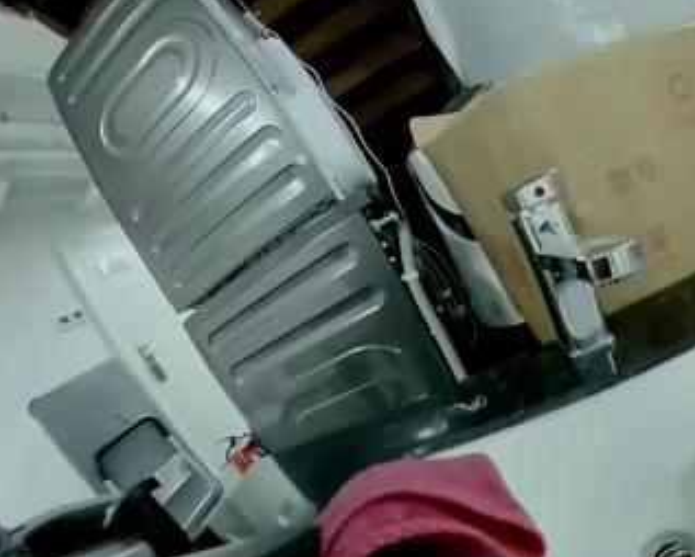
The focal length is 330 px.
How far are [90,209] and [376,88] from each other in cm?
229.8

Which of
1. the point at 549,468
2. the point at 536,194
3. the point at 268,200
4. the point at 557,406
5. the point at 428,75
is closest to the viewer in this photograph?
the point at 549,468

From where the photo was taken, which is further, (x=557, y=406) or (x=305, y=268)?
(x=305, y=268)

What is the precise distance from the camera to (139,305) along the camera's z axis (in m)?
2.314

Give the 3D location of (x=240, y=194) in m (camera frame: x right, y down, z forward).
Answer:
(-0.210, -0.173, 0.661)

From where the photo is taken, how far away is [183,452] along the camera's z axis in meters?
1.683

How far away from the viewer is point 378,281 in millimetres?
629

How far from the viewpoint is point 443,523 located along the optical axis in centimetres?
7.0

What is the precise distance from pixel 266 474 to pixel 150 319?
238.4 centimetres

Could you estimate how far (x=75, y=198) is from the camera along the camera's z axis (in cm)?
221.7

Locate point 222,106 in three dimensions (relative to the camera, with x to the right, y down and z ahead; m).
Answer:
(-0.242, -0.352, 0.642)

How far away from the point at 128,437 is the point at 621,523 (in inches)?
80.50

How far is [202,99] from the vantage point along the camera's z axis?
0.648 meters

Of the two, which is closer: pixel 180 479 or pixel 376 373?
pixel 376 373

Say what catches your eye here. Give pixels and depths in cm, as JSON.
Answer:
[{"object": "red cloth", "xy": [400, 527], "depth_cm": 6.8}]

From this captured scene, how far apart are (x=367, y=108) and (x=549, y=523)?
2.277m

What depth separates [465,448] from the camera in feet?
0.860

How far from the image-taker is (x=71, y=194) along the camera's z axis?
84.66 inches
